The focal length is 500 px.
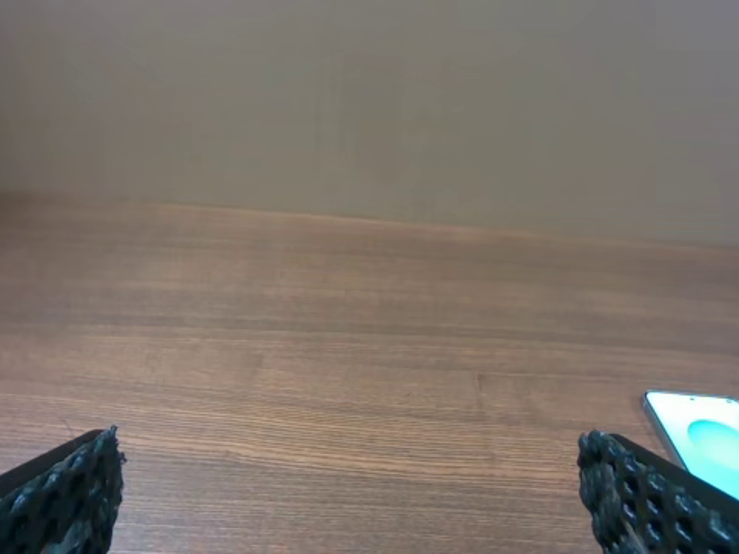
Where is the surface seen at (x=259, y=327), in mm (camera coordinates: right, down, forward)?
(-92, 42, 417)

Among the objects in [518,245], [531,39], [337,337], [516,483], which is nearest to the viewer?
[516,483]

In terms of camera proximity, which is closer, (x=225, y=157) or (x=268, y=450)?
(x=268, y=450)

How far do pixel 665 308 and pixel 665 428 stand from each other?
190 mm

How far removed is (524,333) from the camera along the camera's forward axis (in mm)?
438

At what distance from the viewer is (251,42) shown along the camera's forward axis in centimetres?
53.8

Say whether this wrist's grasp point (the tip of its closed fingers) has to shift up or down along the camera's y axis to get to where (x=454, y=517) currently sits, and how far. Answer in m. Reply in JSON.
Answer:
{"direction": "down", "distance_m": 0.100}

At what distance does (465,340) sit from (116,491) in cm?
35.3

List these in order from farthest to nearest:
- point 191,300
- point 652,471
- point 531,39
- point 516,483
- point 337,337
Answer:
point 531,39
point 191,300
point 337,337
point 516,483
point 652,471

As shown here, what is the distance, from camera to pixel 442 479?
298 millimetres

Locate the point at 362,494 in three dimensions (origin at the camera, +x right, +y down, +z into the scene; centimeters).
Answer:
(-0.4, 12.5, 28.6)

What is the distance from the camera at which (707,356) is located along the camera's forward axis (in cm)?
42.8

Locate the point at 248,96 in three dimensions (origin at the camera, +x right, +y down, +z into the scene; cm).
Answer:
(-13.8, -20.6, 56.7)

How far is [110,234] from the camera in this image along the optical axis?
0.54 metres

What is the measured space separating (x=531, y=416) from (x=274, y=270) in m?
0.28

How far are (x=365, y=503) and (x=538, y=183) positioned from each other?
45.1 centimetres

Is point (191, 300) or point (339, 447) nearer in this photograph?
point (339, 447)

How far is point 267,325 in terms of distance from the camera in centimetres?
42.0

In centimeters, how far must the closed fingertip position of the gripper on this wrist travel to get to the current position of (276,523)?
20.2

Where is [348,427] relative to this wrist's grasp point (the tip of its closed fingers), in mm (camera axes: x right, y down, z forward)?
(-11, 65, 234)

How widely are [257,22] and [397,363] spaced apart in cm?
39.3

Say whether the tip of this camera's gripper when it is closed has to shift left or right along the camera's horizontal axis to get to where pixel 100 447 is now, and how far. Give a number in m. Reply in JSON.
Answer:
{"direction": "left", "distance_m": 0.046}

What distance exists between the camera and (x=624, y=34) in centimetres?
51.9

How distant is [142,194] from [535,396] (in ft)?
1.73

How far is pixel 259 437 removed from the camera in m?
0.32

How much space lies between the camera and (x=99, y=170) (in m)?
0.62

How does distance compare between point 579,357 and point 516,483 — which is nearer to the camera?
point 516,483
